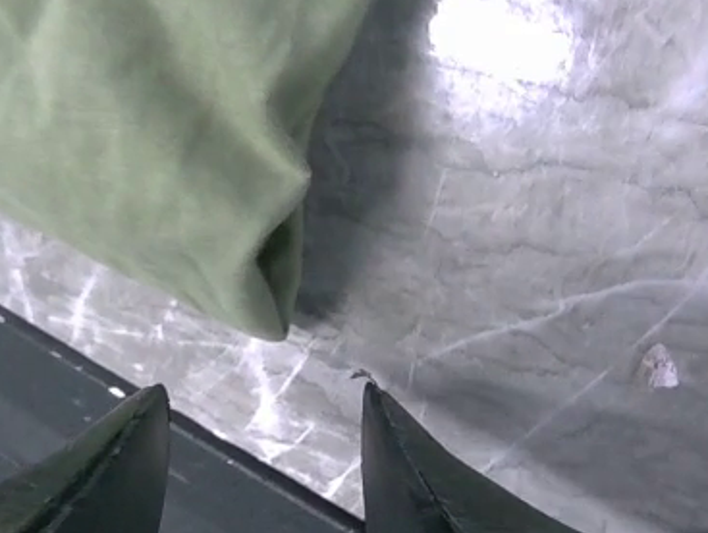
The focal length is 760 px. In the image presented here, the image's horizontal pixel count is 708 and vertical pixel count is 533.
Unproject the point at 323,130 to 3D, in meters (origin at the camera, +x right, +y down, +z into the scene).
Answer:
(-0.006, -0.026, 0.147)

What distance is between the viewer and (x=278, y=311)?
14.8 cm

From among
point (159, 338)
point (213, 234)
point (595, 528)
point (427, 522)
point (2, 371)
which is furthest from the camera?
point (2, 371)

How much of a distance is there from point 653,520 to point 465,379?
4.3 cm

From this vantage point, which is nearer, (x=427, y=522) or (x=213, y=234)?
(x=427, y=522)

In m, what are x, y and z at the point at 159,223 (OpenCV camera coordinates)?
(-0.034, -0.008, 0.132)

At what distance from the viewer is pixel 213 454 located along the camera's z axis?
20.4 cm

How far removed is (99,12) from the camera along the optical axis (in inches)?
4.92

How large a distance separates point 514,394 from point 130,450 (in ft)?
0.243

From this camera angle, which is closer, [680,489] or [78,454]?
[78,454]

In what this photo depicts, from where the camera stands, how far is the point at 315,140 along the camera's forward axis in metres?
0.148

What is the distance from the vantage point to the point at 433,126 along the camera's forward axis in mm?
135

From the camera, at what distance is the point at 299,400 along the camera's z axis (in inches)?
7.06

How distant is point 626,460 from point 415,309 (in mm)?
47

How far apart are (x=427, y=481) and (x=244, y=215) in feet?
0.179

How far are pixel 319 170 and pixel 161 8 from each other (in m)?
0.043

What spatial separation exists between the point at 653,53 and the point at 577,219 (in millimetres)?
28

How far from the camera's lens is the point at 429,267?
14.6 cm

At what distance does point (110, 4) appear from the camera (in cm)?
12.5

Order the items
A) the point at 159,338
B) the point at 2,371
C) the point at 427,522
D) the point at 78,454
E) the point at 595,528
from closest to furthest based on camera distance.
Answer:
the point at 427,522
the point at 78,454
the point at 595,528
the point at 159,338
the point at 2,371

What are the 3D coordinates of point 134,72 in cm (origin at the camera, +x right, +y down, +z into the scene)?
(-3.7, -3.2, 12.5)

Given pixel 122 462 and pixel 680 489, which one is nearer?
pixel 122 462

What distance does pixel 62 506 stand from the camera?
0.084 m
